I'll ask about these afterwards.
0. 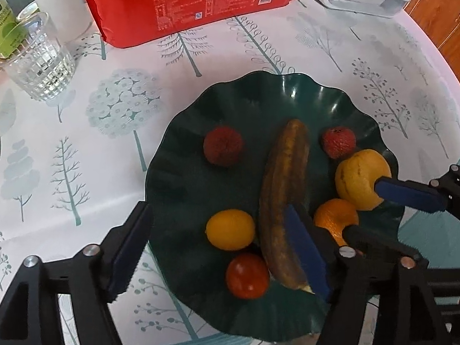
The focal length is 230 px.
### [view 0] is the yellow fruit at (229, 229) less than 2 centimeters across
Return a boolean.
false

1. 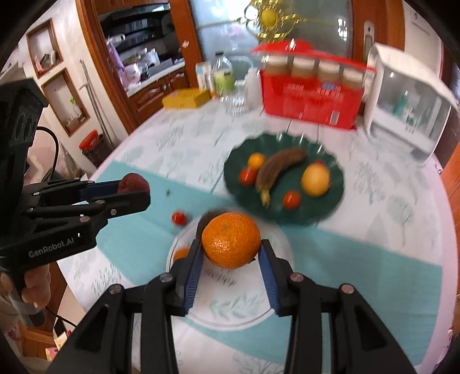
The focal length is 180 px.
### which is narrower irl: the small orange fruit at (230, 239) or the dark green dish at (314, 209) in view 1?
the small orange fruit

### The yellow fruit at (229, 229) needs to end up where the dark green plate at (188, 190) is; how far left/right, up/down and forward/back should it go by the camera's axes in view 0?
left by 3.2 centimeters, then up by 2.4 centimeters, then forward by 2.8 centimeters

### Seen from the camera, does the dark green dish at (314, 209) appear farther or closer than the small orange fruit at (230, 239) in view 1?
farther

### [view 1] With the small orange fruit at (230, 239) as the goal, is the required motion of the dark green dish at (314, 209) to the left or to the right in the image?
left

